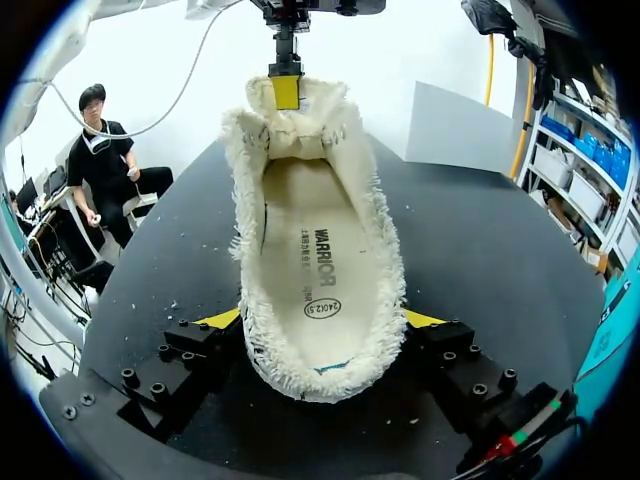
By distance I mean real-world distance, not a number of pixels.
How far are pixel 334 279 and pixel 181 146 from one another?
5.723 ft

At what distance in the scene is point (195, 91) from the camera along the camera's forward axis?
101.3 centimetres

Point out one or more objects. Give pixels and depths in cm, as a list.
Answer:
- insole [315, 264]: 12.0 cm

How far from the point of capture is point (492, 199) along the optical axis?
240 millimetres

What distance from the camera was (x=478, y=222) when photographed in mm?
193

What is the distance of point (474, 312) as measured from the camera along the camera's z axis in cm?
11.3

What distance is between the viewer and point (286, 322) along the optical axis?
0.312ft

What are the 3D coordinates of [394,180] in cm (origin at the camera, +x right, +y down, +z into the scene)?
(9.5, -7.4, 25.8)

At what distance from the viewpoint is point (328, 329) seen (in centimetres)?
9.3

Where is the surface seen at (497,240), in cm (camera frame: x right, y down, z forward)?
(19.1, 0.4, 17.0)

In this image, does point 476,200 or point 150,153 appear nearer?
point 476,200

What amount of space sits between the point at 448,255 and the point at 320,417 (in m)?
0.153

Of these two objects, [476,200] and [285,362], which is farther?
[476,200]

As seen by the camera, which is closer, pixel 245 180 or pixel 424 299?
pixel 245 180

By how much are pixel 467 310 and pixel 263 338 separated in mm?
132

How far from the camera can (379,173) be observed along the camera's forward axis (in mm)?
274

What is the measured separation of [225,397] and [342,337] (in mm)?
72

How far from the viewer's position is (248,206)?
0.097m
